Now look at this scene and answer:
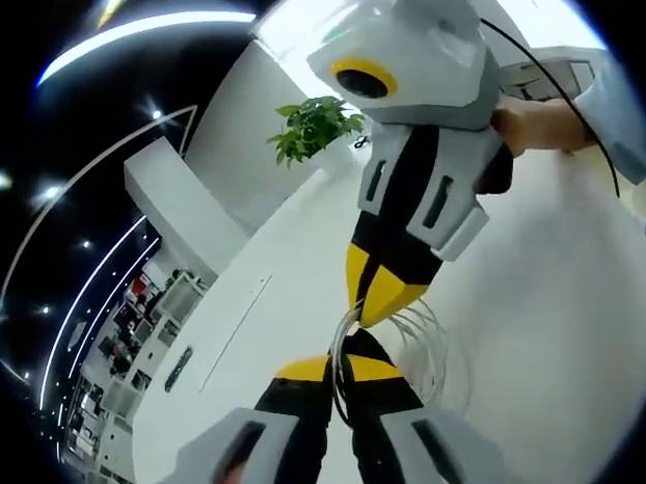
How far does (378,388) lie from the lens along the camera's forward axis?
0.226 ft

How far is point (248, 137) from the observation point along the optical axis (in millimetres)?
2634

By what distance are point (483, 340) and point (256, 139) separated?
3.067 metres

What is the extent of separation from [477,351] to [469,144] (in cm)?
10.5

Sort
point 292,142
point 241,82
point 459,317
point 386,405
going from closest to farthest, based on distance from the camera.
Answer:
point 386,405 → point 459,317 → point 292,142 → point 241,82

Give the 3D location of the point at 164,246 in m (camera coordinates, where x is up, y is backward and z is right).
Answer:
(-0.049, -4.029, -3.593)

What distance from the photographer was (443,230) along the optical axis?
0.271ft

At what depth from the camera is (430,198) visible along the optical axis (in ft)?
0.282

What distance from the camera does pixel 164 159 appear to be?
226.3 centimetres

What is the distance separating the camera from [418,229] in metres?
0.092

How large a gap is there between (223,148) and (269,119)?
0.970 m

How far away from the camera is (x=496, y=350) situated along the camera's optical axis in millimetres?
77

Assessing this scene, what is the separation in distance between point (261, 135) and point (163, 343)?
2.717 metres

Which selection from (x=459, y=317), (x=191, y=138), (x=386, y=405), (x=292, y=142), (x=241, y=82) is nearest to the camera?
(x=386, y=405)

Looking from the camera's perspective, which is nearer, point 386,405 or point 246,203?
point 386,405

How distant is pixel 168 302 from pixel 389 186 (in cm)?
230.6

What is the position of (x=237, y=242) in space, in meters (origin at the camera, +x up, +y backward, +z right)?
(0.002, -2.826, -1.164)

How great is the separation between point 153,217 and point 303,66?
2677 mm

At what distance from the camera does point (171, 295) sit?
174.5cm

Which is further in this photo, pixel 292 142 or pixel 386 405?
pixel 292 142

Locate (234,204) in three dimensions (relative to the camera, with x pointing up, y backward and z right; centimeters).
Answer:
(66.7, -355.2, -153.8)

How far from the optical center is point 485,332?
0.090 metres

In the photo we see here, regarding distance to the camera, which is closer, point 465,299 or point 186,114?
point 465,299
